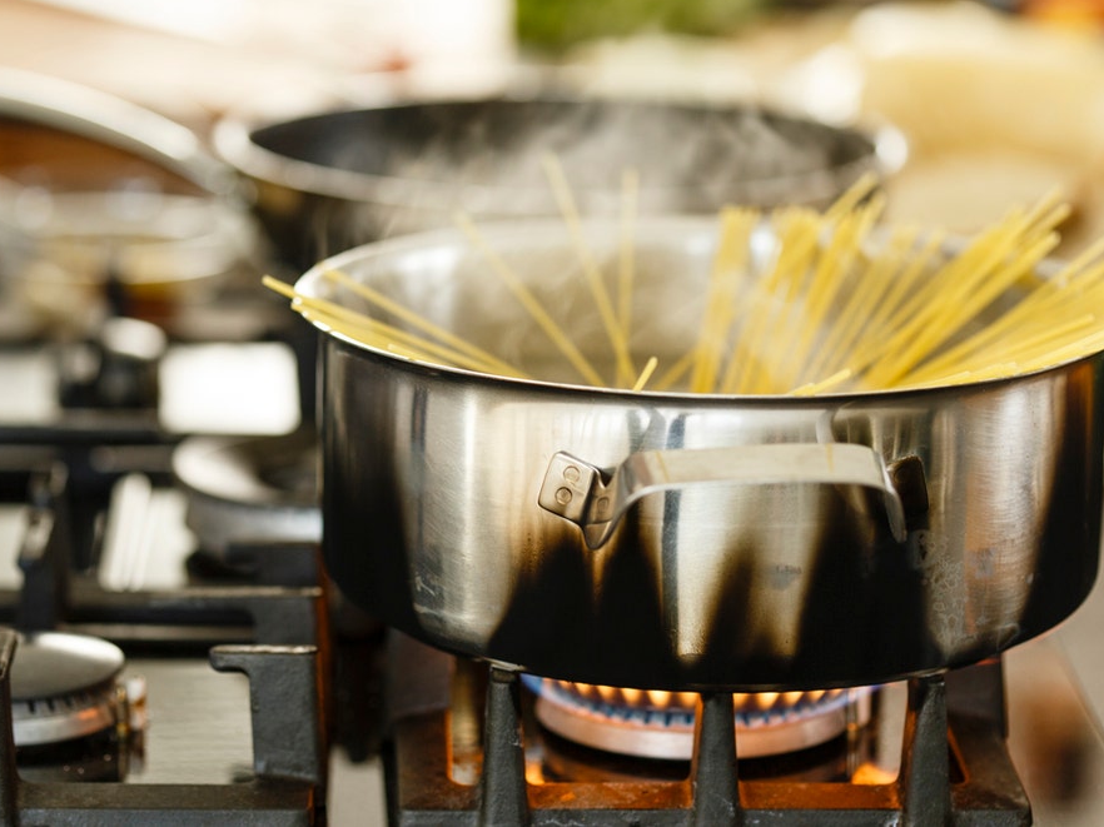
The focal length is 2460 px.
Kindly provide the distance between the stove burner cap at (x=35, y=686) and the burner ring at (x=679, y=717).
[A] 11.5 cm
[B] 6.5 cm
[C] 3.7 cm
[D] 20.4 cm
D
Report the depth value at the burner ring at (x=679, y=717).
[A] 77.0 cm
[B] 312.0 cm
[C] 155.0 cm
A
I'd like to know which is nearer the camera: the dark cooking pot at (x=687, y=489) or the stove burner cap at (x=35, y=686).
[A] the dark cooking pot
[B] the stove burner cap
A
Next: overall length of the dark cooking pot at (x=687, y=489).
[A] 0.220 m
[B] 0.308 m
A
